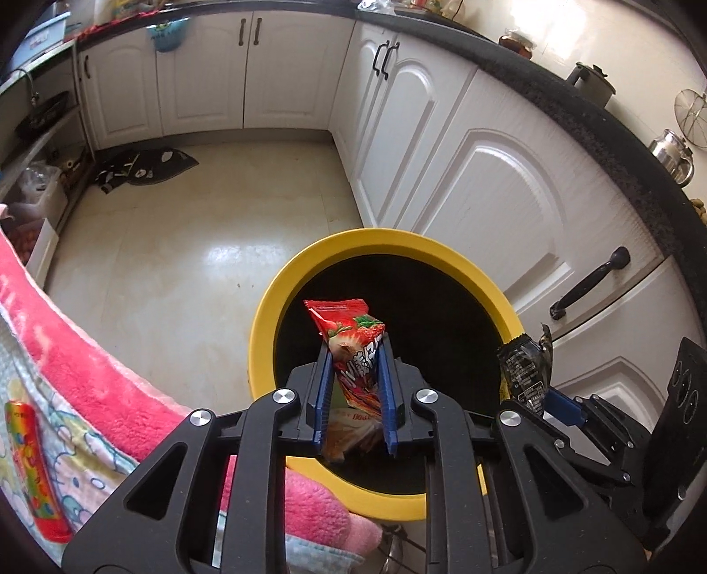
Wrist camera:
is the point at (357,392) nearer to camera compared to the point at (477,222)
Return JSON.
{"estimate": true}

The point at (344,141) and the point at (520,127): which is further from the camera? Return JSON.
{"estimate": "point at (344,141)"}

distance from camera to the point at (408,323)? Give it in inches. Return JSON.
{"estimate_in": 13.2}

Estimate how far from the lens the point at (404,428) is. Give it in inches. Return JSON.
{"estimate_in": 2.7}

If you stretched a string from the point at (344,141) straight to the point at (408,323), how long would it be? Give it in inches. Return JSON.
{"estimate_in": 36.6}

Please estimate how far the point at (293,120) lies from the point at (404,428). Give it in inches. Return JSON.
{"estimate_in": 53.5}

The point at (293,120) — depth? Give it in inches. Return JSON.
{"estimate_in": 44.0}

